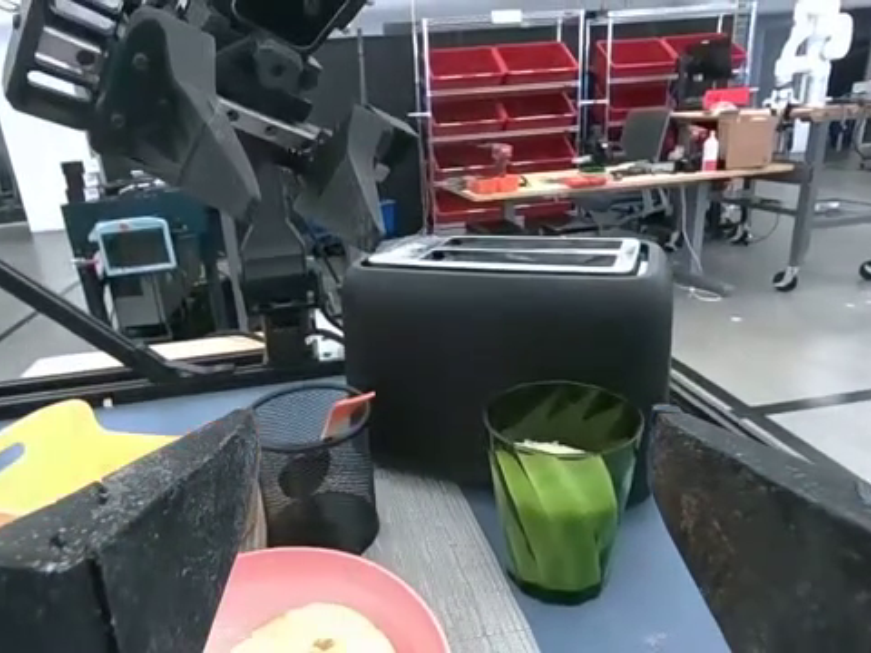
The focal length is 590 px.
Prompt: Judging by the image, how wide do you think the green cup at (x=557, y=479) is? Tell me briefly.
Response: Maybe 7.4 cm.

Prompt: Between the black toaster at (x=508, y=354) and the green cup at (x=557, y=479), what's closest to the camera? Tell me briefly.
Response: The green cup is nearer the lens.

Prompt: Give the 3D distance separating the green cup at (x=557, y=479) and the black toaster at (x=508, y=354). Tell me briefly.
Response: approx 10.1 cm

